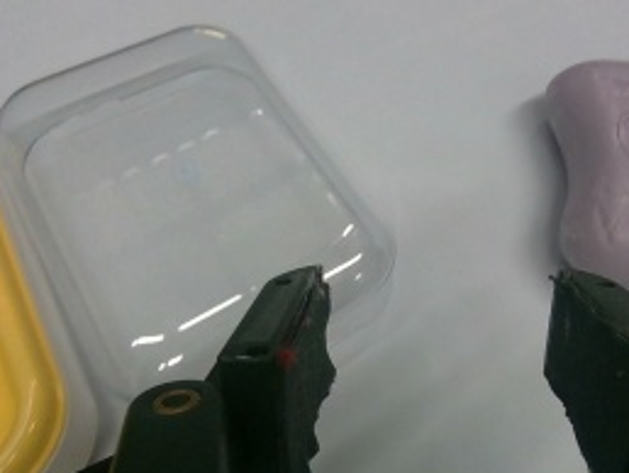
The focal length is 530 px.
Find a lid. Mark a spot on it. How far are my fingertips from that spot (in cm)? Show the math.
Where the fingertips would meet: pixel (435, 328), depth ≈ 11.4 cm
Lid: pixel (179, 196), depth ≈ 19.0 cm
Forward = object depth − fingertip depth = 19.0 − 11.4 = 7.6 cm
Right of the fingertips ≈ -8.6 cm
Down from the fingertips ≈ -4.2 cm
Distance = √(forward² + right² + down²) = √(7.6² + (-8.6)² + (-4.2)²) = 12.2 cm
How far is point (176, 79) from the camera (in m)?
0.213
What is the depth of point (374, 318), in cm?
17.6
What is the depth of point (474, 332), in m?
0.176
